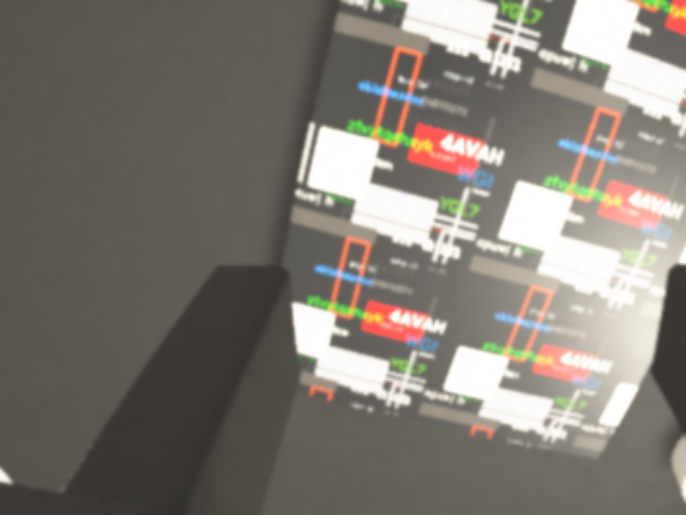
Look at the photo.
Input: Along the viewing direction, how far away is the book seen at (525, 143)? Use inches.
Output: 7.7 in.
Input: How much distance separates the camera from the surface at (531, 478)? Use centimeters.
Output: 27.2 cm.
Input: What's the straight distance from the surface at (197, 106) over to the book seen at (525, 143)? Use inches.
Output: 4.7 in.
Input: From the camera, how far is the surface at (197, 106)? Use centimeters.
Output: 22.1 cm.
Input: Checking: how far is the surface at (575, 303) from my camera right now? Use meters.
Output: 0.217 m.
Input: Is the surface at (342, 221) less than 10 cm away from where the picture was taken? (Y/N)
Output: N.
